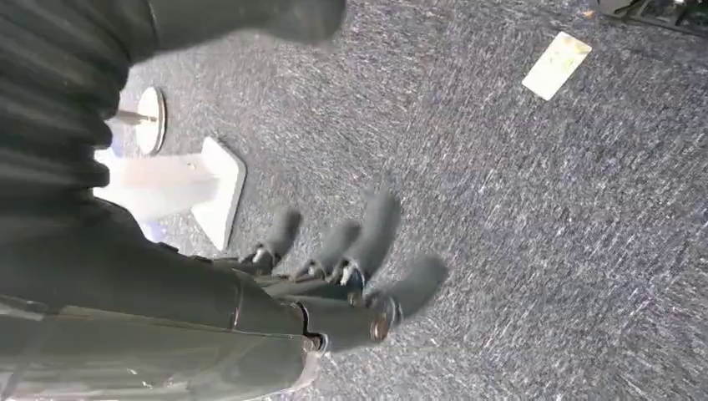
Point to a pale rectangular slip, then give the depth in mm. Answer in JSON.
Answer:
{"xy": [556, 65], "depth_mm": 550}

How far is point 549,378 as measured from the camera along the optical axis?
56.9 cm

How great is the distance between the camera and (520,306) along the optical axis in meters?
0.60

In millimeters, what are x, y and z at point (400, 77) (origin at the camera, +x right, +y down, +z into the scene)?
(93, -255, 732)

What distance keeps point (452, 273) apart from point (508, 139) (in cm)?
25.9

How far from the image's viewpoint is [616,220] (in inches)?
19.95

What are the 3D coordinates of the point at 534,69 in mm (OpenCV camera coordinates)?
(286, -212, 570)

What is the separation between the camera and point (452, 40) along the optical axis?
2.157ft

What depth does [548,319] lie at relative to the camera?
1.863ft

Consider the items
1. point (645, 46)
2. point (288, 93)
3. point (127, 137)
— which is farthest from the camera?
point (127, 137)

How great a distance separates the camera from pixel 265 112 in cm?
102.6

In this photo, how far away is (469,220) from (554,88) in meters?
0.25

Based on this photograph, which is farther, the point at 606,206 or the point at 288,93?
the point at 288,93

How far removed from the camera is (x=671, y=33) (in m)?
0.46

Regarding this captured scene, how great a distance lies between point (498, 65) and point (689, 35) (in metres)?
0.24

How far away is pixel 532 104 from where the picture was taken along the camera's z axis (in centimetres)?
57.3

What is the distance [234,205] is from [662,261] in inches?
40.54

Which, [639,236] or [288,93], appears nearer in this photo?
[639,236]
